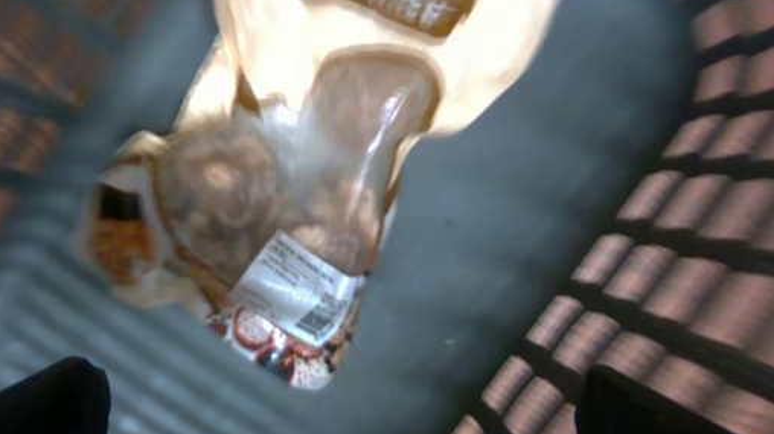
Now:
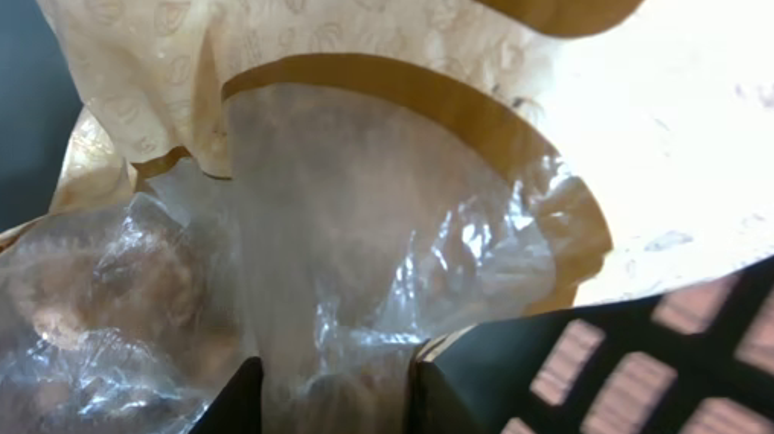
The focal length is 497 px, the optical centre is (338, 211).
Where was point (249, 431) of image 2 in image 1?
on the gripper
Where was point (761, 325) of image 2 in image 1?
[661, 293]
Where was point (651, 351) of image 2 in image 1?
[602, 311]
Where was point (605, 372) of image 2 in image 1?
[574, 325]
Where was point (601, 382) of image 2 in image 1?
[570, 331]
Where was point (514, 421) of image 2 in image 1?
[513, 358]
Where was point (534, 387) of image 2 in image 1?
[529, 337]
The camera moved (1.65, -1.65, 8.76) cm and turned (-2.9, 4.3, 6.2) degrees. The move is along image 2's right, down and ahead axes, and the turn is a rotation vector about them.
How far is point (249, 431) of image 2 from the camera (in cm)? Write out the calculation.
In image 1: it moves with the camera, so can't triangulate
Depth by eye: about 7.0 cm
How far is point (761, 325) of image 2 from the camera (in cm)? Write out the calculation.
In image 1: (661, 293)
Lens distortion: small
Without the rotation = (661, 293) rotated by (2.9, -4.3, -6.2) degrees = (614, 233)
Parallax in x = 614 - 761 = -147 px
Pixels from centre = 614 - 338 = 276 px
Depth = (focal length * move right - pixels from centre * move ahead) / parallax = (497 * 1.65 - 276 * 8.76) / (-147) = (820.05 - 2417.76) / (-147) = -1597.71 / (-147) = 10.9 cm
